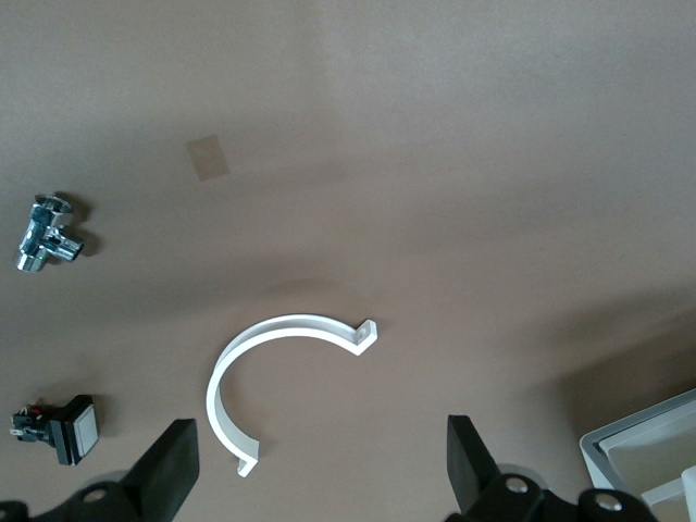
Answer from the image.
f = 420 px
Prompt: Measure the straight-line distance from pixel <123, 253> to pixel <256, 261>. Use centimetres. Tell me briefly.
Response: Pixel <123, 253> and pixel <256, 261> sit about 10.2cm from each other.

Prompt: Estimate the distance from the camera to the chrome fitting at <44, 231>. Use centimetres. Answer in a sentence.
Response: Measured from the camera, the chrome fitting at <44, 231> is 29.9cm away.

Prompt: How much distance separates the camera from pixel <123, 253>, in centimetres? Tell me briefly.
Response: From the lens, pixel <123, 253> is about 32.8cm away.

